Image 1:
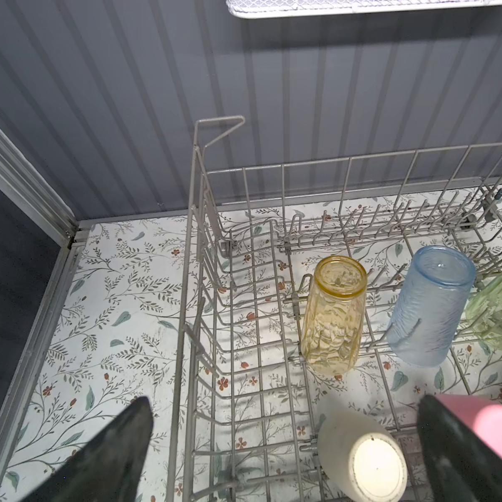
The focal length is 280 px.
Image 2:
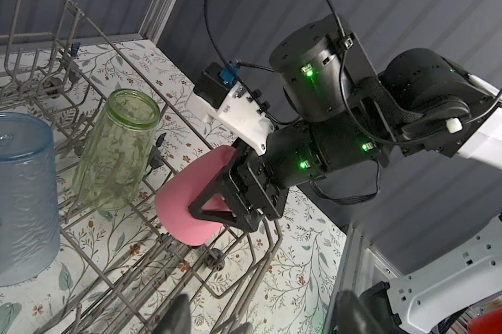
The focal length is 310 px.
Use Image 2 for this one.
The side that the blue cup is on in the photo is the left.
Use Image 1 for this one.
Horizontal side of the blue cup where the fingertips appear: left
